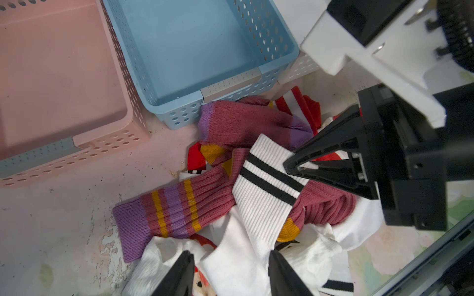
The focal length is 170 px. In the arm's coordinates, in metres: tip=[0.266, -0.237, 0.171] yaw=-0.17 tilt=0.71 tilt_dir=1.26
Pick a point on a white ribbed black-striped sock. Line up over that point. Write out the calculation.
White ribbed black-striped sock: pixel (265, 190)
Going straight down, the gripper lands at: (220, 223)
Error right in the image ≈ 0.049 m
Error up in the image ≈ 0.037 m
Image right, in the arm's axes = (cos(yaw), sin(yaw)) = (cos(-0.17), sin(-0.17)) = (0.986, -0.169)
Image up, in the arm's axes = (-sin(yaw), cos(yaw)) = (0.169, 0.986)
Move = error right × image right + error up × image up = 0.049 × (0.986, -0.169) + 0.037 × (0.169, 0.986) = (0.055, 0.028) m
Goal = tip + move = (0.266, -0.237) + (0.055, 0.028) = (0.321, -0.209) m
Distance to move = √(0.055² + 0.028²) = 0.062 m
Already lined up (within 0.02 m)? 0.062 ≥ 0.02, so no
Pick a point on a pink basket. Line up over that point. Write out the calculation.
Pink basket: pixel (68, 91)
Going straight down, the gripper lands at: (220, 223)
Error right in the image ≈ -0.243 m
Error up in the image ≈ 0.187 m
Image right, in the arm's axes = (cos(yaw), sin(yaw)) = (cos(-0.17), sin(-0.17)) = (0.986, -0.169)
Image up, in the arm's axes = (-sin(yaw), cos(yaw)) = (0.169, 0.986)
Move = error right × image right + error up × image up = -0.243 × (0.986, -0.169) + 0.187 × (0.169, 0.986) = (-0.208, 0.225) m
Goal = tip + move = (0.266, -0.237) + (-0.208, 0.225) = (0.058, -0.012) m
Distance to move = √((-0.208)² + 0.225²) = 0.306 m
Already lined up (within 0.02 m)? 0.306 ≥ 0.02, so no
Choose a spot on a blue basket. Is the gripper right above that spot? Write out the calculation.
Blue basket: pixel (205, 50)
Going straight down, the gripper lands at: (220, 223)
Error right in the image ≈ -0.030 m
Error up in the image ≈ 0.271 m
Image right, in the arm's axes = (cos(yaw), sin(yaw)) = (cos(-0.17), sin(-0.17)) = (0.986, -0.169)
Image up, in the arm's axes = (-sin(yaw), cos(yaw)) = (0.169, 0.986)
Move = error right × image right + error up × image up = -0.030 × (0.986, -0.169) + 0.271 × (0.169, 0.986) = (0.016, 0.272) m
Goal = tip + move = (0.266, -0.237) + (0.016, 0.272) = (0.282, 0.035) m
Distance to move = √(0.016² + 0.272²) = 0.272 m
Lined up (within 0.02 m)? 0.272 ≥ 0.02, so no
